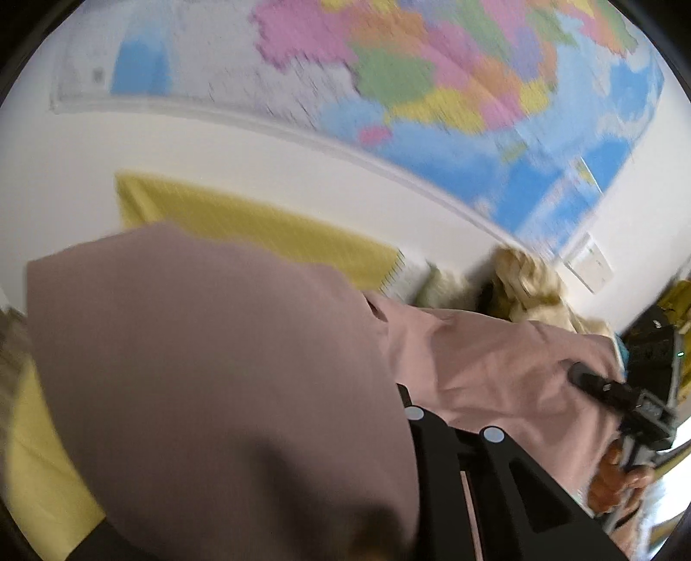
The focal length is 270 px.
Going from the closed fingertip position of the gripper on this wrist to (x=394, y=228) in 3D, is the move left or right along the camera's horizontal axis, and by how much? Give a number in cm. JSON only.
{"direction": "right", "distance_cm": 6.8}

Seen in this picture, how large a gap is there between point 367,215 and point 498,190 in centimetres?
19.4

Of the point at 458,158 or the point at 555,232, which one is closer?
the point at 458,158

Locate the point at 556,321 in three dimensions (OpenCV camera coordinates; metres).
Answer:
(0.302, 0.038, 0.294)

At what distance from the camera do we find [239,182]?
0.296 m

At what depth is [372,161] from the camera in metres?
0.291

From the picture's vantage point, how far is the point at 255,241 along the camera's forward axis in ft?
1.084

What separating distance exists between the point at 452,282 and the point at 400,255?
0.375 ft

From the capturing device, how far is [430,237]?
0.376 meters

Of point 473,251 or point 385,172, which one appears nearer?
point 385,172

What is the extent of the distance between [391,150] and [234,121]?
7.49 inches

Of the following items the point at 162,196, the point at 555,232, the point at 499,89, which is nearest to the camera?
the point at 499,89

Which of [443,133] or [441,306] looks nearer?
[443,133]

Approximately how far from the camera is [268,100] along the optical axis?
23.2 centimetres

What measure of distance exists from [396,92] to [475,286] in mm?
349

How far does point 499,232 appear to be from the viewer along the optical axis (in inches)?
14.52

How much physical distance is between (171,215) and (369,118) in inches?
10.91

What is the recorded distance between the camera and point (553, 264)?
16.38 inches

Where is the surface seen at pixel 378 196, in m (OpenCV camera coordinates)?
(0.043, -0.127, 0.326)

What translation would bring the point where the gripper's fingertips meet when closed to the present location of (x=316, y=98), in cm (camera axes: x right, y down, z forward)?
(-3.1, -24.9, 10.3)

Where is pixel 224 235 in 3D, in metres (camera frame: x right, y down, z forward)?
(-0.158, -0.077, 0.319)

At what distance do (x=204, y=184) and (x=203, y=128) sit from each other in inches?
2.95

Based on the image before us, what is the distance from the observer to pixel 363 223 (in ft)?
1.163

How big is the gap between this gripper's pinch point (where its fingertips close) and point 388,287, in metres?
0.287

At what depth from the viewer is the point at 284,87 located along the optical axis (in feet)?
0.728

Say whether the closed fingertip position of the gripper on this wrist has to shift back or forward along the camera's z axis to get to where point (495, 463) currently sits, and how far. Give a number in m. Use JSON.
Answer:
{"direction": "back", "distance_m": 0.077}

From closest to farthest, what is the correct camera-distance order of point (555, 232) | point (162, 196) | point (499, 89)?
1. point (499, 89)
2. point (162, 196)
3. point (555, 232)
